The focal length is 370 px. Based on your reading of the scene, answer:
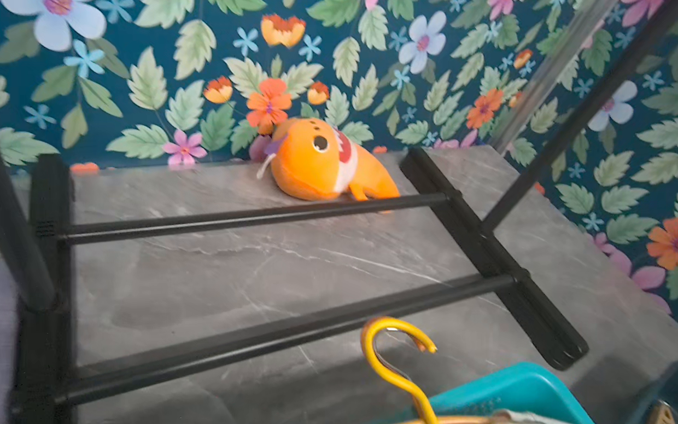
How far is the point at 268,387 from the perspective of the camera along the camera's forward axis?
338 millimetres

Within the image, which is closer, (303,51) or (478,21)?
(303,51)

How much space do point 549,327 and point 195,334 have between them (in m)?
0.445

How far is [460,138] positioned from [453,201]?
0.284 metres

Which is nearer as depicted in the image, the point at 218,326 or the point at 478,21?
the point at 218,326

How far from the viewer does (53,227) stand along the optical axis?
0.334 metres

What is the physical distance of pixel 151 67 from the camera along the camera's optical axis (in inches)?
16.79

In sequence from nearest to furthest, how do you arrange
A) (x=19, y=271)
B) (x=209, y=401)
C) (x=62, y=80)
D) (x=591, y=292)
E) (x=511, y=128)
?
(x=19, y=271) → (x=209, y=401) → (x=62, y=80) → (x=591, y=292) → (x=511, y=128)

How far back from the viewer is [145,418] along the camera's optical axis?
11.21 inches

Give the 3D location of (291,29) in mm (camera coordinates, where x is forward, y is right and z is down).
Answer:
(491, -65, -219)

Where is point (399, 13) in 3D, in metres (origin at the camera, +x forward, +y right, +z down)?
(0.562, 0.084, -0.265)

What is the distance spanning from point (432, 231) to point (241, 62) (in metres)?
0.365

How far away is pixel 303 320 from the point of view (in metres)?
0.401

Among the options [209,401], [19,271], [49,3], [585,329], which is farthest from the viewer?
[585,329]

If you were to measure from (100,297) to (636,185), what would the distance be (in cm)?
86.0

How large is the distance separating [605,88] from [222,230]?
45.8cm

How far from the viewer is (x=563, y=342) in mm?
484

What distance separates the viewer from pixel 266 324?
38.3 cm

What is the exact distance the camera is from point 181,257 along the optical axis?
1.332ft

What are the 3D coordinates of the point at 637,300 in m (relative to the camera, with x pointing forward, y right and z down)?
(0.659, 0.502, 0.144)

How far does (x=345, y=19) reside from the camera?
0.521m

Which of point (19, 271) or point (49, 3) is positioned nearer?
point (19, 271)

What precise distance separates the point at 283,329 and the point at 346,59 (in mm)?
386
